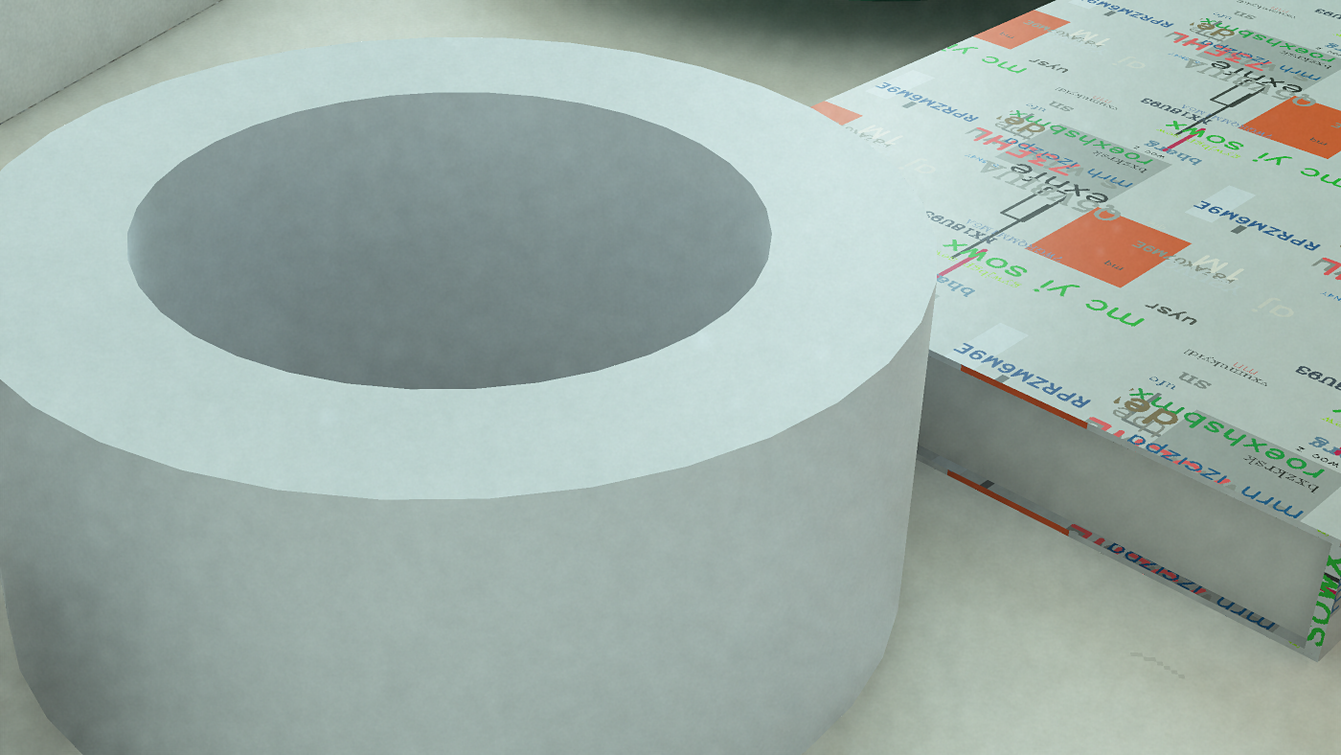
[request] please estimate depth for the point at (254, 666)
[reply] 0.200 metres
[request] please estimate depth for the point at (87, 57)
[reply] 0.384 metres
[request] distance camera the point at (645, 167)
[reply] 0.265 metres
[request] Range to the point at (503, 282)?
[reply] 0.283 metres
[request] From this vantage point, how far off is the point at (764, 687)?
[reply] 0.216 metres
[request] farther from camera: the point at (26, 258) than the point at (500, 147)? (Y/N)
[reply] N
